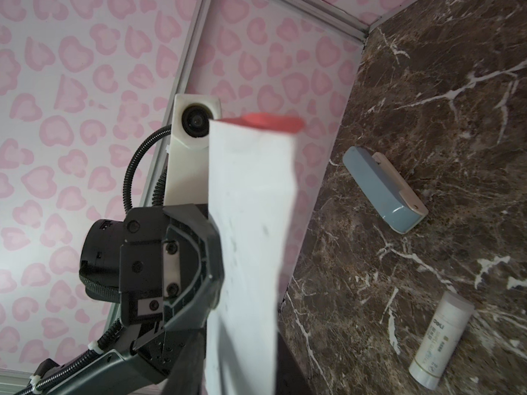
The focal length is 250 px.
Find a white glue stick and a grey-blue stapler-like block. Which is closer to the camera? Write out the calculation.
White glue stick: at (440, 331), depth ≈ 26.3 cm
Grey-blue stapler-like block: at (384, 188), depth ≈ 35.0 cm
Comparison: 26.3 < 35.0
Answer: white glue stick
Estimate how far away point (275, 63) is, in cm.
63.8
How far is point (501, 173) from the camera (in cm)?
27.0
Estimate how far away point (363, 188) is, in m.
0.384
